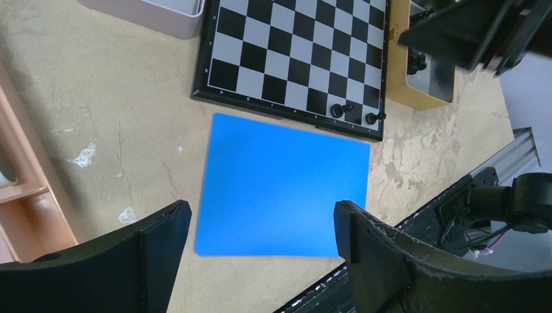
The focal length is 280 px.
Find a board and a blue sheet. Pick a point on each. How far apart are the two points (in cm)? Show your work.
Board: at (292, 55), depth ≈ 35.6 cm
Blue sheet: at (282, 171), depth ≈ 35.2 cm
Gap in the image plane ≈ 14.7 cm
Depth gap = 35.6 - 35.2 = 0.4 cm
Straight-line distance = sqrt(gap in the image plane^2 + depth gap^2) = sqrt(14.7^2 + 0.4^2) = 14.7 cm
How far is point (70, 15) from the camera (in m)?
0.26
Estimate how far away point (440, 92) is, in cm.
46.9
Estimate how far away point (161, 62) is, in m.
0.30
